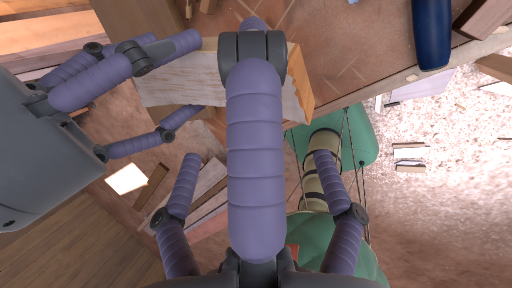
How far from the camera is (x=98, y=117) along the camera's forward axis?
2095mm

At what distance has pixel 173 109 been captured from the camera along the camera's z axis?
395mm

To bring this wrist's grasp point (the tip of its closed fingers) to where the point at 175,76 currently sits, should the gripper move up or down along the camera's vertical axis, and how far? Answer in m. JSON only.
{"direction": "up", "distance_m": 0.046}

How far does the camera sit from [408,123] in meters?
1.071

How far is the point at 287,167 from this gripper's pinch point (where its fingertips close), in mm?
1439

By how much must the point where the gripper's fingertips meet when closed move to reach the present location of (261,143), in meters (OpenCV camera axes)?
(0.001, 0.012, -0.092)

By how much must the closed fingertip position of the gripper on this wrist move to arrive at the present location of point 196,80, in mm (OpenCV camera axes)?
(-50, -41, 30)

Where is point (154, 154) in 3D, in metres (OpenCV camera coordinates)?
(-1.093, 0.113, 2.088)

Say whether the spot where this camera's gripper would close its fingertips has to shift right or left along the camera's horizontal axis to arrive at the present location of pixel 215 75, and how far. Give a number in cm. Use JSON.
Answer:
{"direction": "left", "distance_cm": 3.2}

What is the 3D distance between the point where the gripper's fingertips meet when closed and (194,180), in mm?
57

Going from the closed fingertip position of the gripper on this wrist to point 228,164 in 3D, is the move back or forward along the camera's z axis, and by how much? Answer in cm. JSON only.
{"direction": "back", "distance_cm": 8.8}

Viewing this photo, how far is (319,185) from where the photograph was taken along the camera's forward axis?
72.1 cm

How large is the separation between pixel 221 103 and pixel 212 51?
44 millimetres

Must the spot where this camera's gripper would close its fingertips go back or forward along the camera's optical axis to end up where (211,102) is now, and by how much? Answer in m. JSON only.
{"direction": "forward", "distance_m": 0.042}

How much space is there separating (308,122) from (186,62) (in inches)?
4.25

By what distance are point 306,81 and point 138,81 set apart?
0.517 ft

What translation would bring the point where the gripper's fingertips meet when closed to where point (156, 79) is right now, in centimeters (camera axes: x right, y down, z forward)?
(-9.1, -4.7, 4.4)

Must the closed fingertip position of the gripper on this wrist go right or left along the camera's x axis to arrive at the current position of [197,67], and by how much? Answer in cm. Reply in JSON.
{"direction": "left", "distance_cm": 4.6}

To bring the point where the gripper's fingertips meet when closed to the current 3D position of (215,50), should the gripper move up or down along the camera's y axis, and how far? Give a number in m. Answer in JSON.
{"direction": "up", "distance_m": 0.056}

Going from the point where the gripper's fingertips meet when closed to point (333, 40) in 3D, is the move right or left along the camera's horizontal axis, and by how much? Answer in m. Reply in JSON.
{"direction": "right", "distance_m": 0.103}
